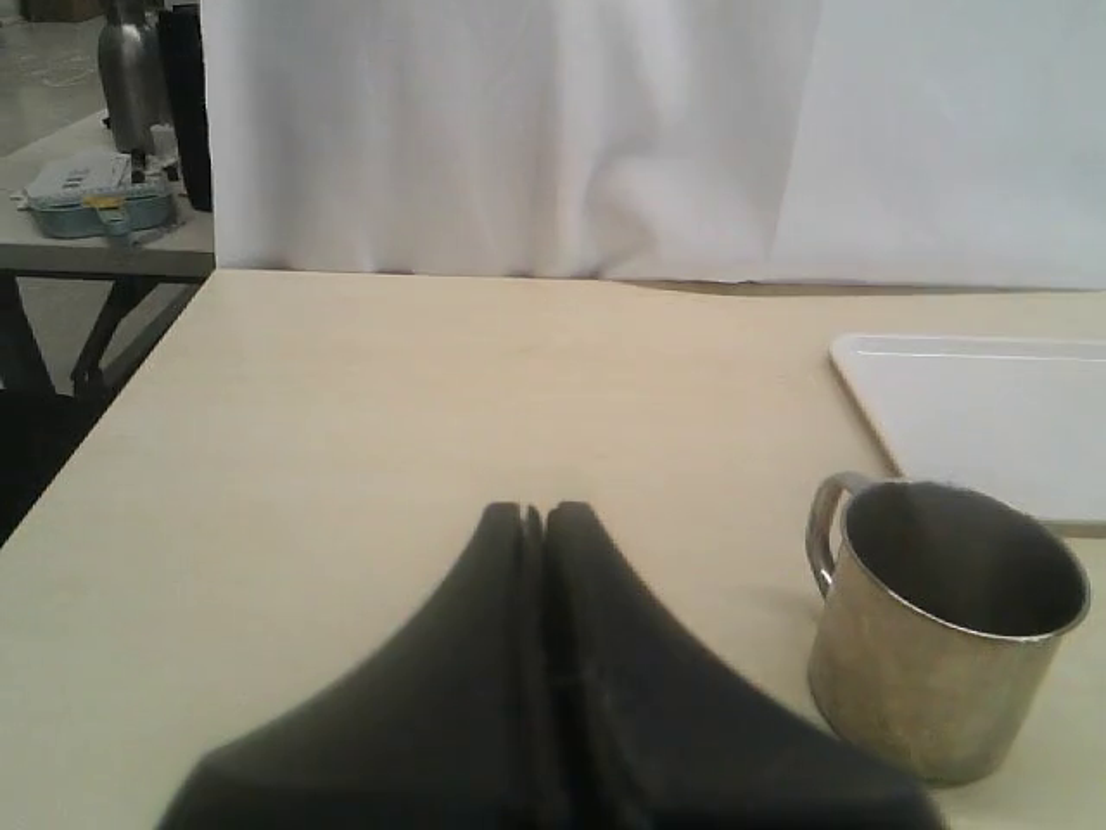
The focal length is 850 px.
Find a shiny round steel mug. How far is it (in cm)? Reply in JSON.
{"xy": [954, 595], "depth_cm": 34.5}
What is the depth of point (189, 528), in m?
0.421
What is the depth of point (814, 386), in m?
0.555
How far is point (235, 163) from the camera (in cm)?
65.1
